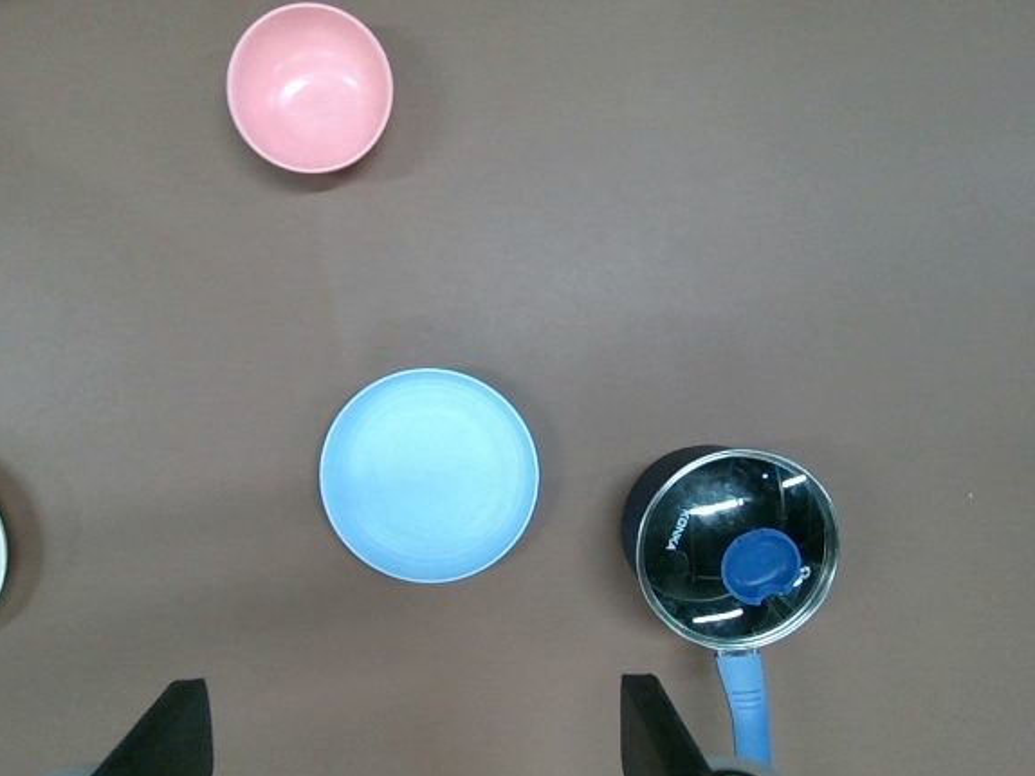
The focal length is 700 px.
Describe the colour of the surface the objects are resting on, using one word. Brown
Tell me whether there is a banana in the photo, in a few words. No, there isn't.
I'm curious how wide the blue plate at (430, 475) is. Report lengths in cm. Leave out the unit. 20.4
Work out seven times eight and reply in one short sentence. Seven times eight is 56.
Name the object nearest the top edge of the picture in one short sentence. It is a pink bowl.
